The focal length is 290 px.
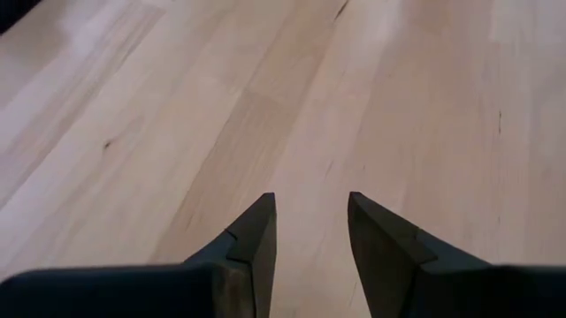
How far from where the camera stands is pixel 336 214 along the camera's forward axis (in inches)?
7.72

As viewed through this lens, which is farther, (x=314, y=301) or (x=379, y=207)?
(x=314, y=301)

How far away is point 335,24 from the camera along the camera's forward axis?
0.265m

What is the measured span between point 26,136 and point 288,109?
0.182 m

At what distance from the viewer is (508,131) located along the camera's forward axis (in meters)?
0.241

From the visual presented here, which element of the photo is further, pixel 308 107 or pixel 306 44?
pixel 306 44

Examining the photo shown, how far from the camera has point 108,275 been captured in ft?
0.116

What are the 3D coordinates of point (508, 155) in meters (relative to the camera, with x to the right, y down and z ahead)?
(0.185, -0.001, 0.231)

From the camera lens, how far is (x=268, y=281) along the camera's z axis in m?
0.081

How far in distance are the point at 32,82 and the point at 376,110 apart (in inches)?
10.24

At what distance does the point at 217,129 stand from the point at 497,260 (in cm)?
21.7

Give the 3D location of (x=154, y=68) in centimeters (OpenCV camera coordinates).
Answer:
(-9.9, -7.0, 22.3)

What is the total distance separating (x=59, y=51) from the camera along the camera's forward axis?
0.219 meters

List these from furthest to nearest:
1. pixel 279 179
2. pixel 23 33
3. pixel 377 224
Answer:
1. pixel 23 33
2. pixel 279 179
3. pixel 377 224

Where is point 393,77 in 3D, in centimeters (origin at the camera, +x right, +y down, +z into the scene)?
(9.7, -7.0, 24.8)

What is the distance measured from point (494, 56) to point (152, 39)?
1.027ft

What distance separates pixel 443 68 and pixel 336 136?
0.429 ft

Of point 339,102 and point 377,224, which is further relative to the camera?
point 339,102

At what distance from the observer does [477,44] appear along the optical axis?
27.7 centimetres

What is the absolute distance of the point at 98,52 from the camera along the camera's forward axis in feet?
0.732

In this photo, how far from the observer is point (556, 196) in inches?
8.73

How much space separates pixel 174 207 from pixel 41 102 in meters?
0.125

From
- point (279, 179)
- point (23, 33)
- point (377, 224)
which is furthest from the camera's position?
point (23, 33)
